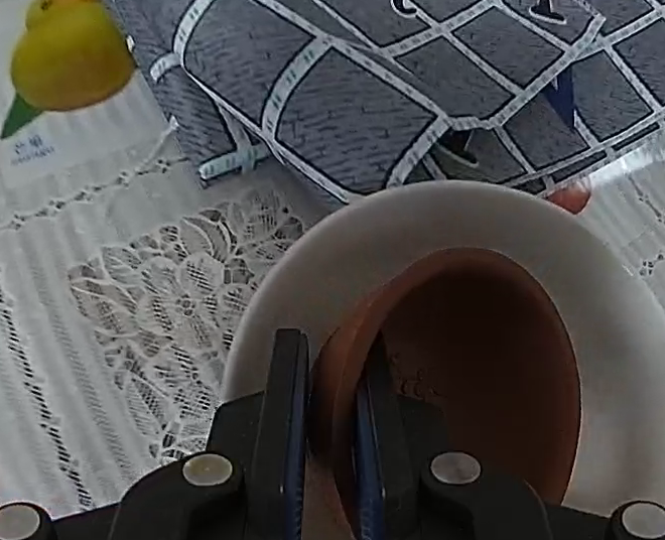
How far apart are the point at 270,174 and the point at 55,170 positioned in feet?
0.25

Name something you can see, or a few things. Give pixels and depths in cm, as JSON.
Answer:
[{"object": "white bowl", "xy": [648, 328], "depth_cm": 15.4}]

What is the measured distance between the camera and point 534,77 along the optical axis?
219mm

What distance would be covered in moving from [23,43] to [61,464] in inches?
6.42

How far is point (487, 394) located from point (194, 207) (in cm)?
11.8

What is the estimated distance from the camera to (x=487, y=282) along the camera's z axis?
0.13 metres

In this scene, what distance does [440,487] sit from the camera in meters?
0.08

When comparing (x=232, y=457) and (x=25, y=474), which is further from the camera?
(x=25, y=474)

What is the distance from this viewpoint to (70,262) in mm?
189

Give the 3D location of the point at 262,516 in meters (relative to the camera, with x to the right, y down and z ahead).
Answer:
(-0.009, 0.031, 0.073)

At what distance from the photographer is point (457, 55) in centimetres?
21.8

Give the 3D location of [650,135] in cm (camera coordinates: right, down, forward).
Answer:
(14.3, -5.6, 24.6)

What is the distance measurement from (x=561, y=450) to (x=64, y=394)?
0.452 ft

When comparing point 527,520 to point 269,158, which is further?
point 269,158

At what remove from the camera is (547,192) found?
0.23m

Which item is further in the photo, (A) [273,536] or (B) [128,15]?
(B) [128,15]

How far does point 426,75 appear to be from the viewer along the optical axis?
205mm

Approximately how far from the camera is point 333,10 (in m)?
0.20
